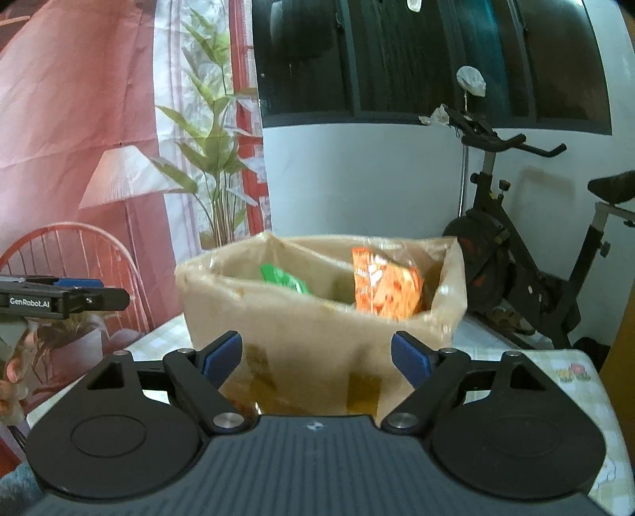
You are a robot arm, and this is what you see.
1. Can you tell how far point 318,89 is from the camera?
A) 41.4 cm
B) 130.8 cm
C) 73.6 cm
B
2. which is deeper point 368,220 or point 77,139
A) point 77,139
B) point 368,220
B
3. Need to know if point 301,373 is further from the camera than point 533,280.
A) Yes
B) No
B
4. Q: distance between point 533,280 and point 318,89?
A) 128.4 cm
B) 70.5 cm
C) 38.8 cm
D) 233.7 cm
A
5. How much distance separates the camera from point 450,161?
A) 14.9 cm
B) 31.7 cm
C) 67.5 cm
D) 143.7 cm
D
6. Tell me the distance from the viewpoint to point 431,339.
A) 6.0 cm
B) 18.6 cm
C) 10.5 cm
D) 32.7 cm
B
